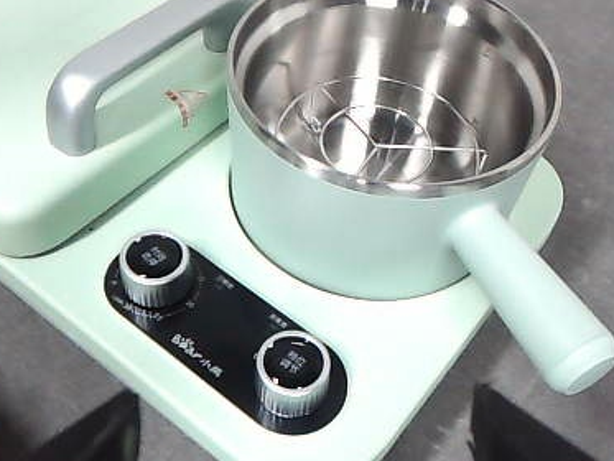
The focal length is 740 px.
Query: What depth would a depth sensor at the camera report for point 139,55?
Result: roughly 14.4in
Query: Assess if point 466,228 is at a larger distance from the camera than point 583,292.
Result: no
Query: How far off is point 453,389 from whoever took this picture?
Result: roughly 16.0in
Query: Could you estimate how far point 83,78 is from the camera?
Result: roughly 14.0in
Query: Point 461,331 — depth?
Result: roughly 14.4in
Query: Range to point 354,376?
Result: roughly 13.6in
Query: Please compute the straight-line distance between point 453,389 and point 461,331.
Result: roughly 2.2in
